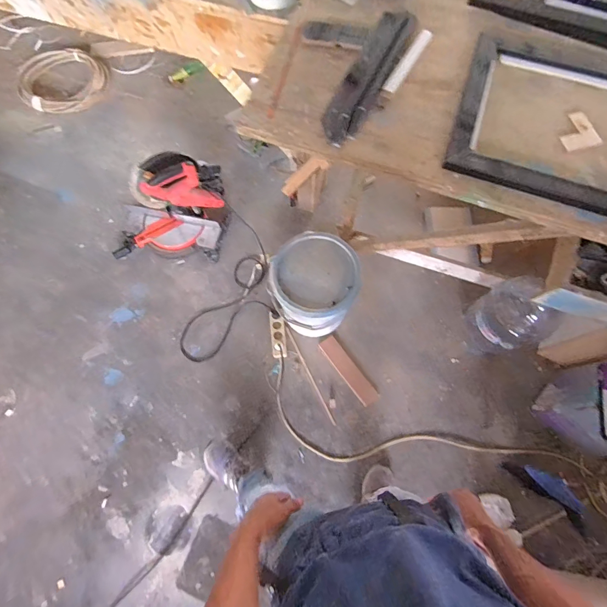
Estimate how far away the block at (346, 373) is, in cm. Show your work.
Edges: (324, 339), (373, 402)
Real size ≈ 32.7 cm
Size in pixels = √((373 - 324)² + (402 - 339)²) = 80 px
Focal length ≈ 360 px
Distance = focal length · real size / size in pixels = 360 · 32.7 / 80 = 147.2 cm
